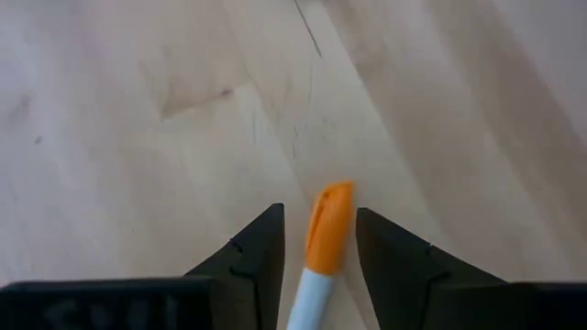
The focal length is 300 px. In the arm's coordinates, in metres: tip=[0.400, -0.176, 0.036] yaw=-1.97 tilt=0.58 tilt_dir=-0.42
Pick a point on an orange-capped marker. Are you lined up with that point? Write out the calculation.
Orange-capped marker: at (323, 240)
Spot straight below the gripper: (320, 221)
Error right in the image ≈ 0.001 m
Error up in the image ≈ -0.007 m
Image right, in the arm's axes = (cos(yaw), sin(yaw)) = (cos(-1.97), sin(-1.97)) = (-0.389, -0.921)
Image up, in the arm's axes = (-sin(yaw), cos(yaw)) = (0.921, -0.389)
Move = error right × image right + error up × image up = 0.001 × (-0.389, -0.921) + (-0.007) × (0.921, -0.389) = (-0.007, 0.002) m
New position = tip + move = (0.400, -0.176) + (-0.007, 0.002) = (0.393, -0.174) m
Length of the move = √((-0.007)² + 0.002²) = 0.007 m
Lined up (within 0.02 m)? 0.007 < 0.02, so yes
